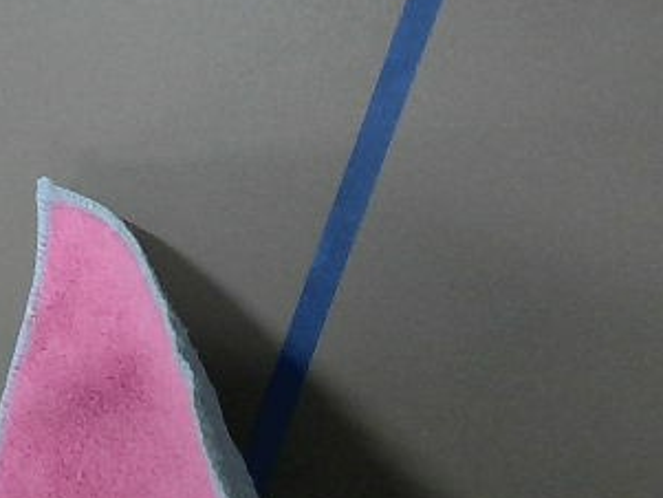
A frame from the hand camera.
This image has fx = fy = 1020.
1. Between point (75, 437) and point (591, 120), which is at greater depth?
point (75, 437)
2. Please compute the straight-line distance between point (551, 391) and point (75, 437). In centimetres, please. Digits only.
15.1
3. distance camera point (609, 188)
In centimetres, please. Digits only.
27.8
4. Please verify whether the lens is less than 20 cm from point (362, 203). (Y/N)
N
5. Is the camera more than 21 cm away from point (241, 294)? (Y/N)
Y
6. How far away does point (93, 488) sit from the point where this was shot (centimetres)? Digits only.
32.2
7. Distance of point (551, 391) from the lens (centimetres)? Digits only.
28.2
8. How far apart, point to point, are point (591, 120) and point (93, 488) (centimetres)? Digits only.
18.8
